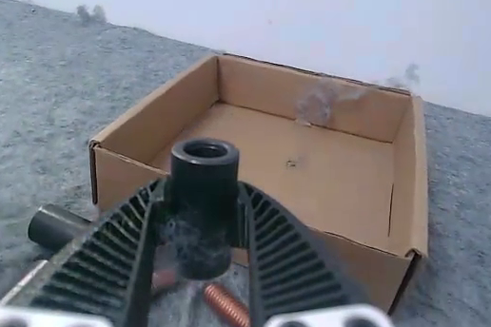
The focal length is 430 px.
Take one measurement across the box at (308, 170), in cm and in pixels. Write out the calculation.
Real size ≈ 17.1 cm
Edge pixels: (132, 108), (427, 212)
Size in the image = √((427 − 132)² + (212 − 108)²) = 313 px
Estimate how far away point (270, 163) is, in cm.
30.1
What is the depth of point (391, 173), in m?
0.300
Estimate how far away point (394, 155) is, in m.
0.317
